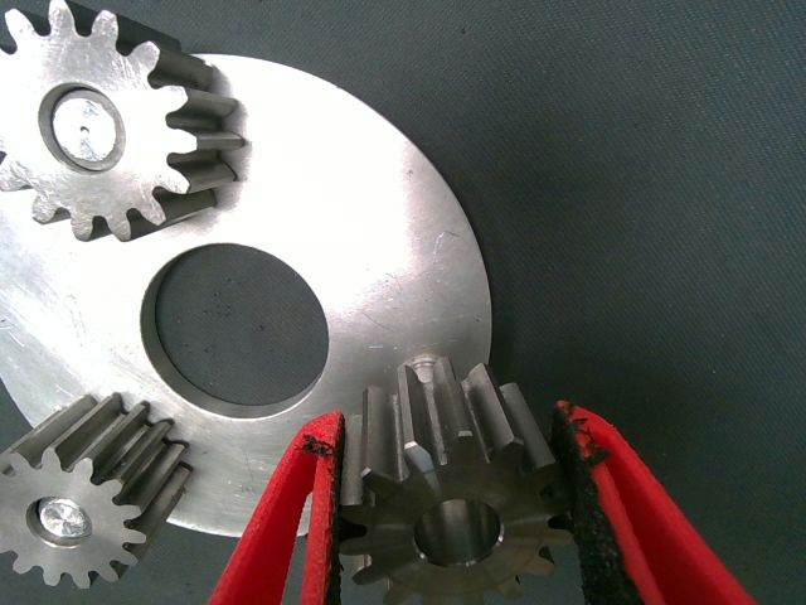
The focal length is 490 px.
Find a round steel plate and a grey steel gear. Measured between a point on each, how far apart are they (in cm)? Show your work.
Round steel plate: pixel (336, 195), depth ≈ 11.9 cm
Grey steel gear: pixel (93, 479), depth ≈ 11.2 cm
Gap across the image ≈ 8.8 cm
Depth gap = 11.9 - 11.2 = 0.7 cm
Straight-line distance = √(gap across the image² + depth gap²) = √(8.8² + 0.7²) = 8.8 cm
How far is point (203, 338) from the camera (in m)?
0.137
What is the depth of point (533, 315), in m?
0.134
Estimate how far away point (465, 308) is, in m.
0.128
